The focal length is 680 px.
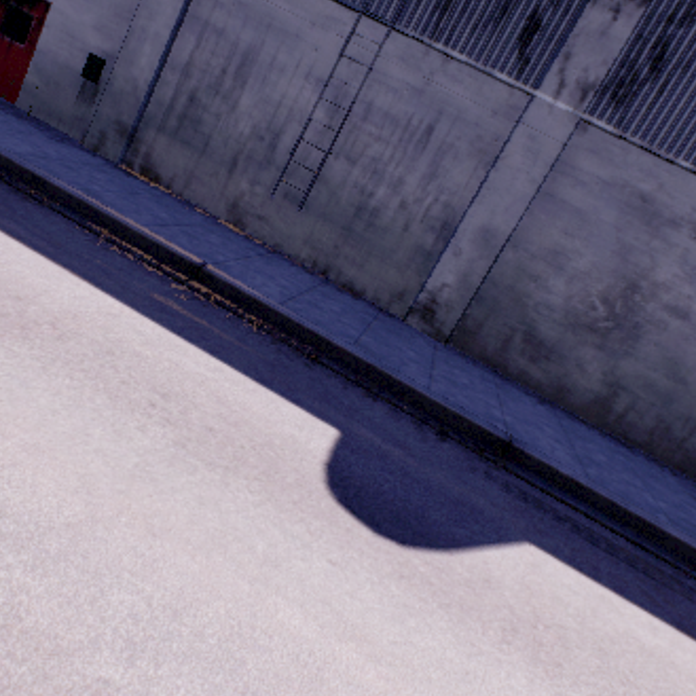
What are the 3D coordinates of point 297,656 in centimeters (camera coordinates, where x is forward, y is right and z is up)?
(391, -31, -176)

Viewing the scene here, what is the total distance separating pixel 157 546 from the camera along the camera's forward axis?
4.09 metres

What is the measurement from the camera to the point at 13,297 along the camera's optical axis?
6.18 m

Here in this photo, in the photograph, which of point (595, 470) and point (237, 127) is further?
point (237, 127)

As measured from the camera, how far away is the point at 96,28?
14.0 m

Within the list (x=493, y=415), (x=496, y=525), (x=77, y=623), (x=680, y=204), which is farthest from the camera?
(x=680, y=204)

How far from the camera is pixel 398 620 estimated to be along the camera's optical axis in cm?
478

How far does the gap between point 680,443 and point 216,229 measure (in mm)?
9843

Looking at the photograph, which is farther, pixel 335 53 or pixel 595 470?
pixel 335 53

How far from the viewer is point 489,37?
12978 mm

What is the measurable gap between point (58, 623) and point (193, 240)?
8638 millimetres

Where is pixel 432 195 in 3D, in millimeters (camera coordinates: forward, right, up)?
(13654, 1602, 3038)

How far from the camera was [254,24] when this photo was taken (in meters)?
13.5

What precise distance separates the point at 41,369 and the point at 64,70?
1164 cm

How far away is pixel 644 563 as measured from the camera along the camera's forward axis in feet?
28.5

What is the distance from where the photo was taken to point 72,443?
4575 millimetres

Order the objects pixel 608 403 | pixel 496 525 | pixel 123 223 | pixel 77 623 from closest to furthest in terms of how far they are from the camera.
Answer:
pixel 77 623
pixel 496 525
pixel 123 223
pixel 608 403

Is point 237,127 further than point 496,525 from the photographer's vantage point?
Yes

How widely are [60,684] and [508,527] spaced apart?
5.41m

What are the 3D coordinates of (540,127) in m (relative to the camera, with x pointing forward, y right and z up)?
(12.96, 3.49, 4.10)

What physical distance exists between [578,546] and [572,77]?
8.69m

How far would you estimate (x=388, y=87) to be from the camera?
13389 millimetres

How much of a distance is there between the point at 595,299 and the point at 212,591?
11302 mm
